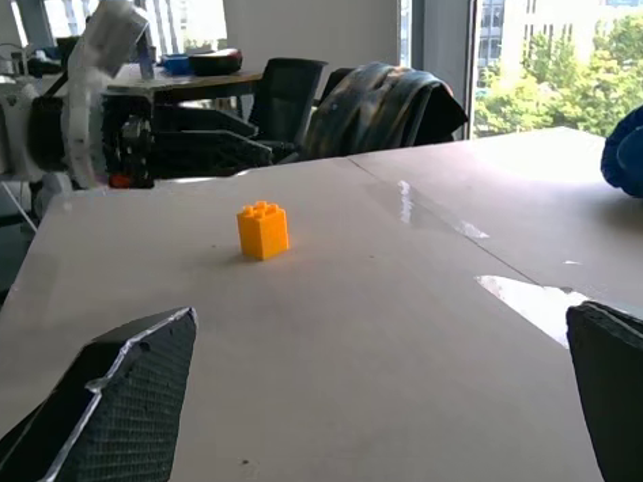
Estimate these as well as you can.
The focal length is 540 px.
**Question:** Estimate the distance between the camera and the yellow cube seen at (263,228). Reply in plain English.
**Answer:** In camera coordinates, the yellow cube seen at (263,228) has a depth of 47.0cm.

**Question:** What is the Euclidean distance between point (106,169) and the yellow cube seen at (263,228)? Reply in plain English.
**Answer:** The straight-line distance between point (106,169) and the yellow cube seen at (263,228) is 14.3cm.

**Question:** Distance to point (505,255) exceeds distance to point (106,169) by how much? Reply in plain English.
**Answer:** The difference in camera distance, point (505,255) minus point (106,169), is 8.8cm.

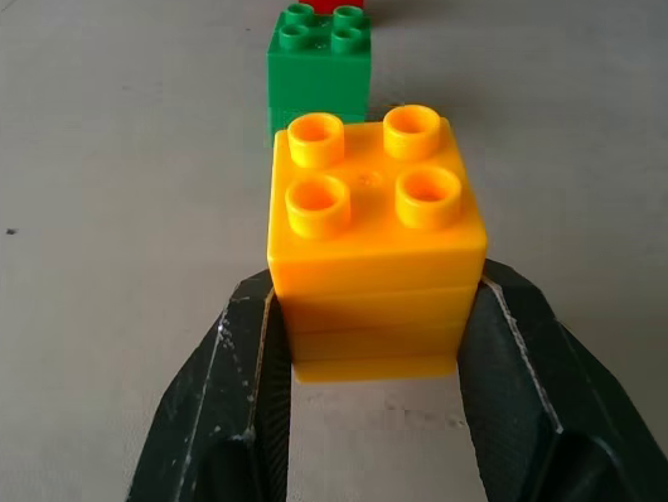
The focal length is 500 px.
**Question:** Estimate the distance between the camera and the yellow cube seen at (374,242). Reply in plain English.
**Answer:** In camera coordinates, the yellow cube seen at (374,242) has a depth of 7.5cm.

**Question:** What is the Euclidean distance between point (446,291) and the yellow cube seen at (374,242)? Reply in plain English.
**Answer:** The straight-line distance between point (446,291) and the yellow cube seen at (374,242) is 1.5cm.

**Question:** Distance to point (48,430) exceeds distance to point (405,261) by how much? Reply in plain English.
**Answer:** The difference in camera distance, point (48,430) minus point (405,261), is 3.1cm.

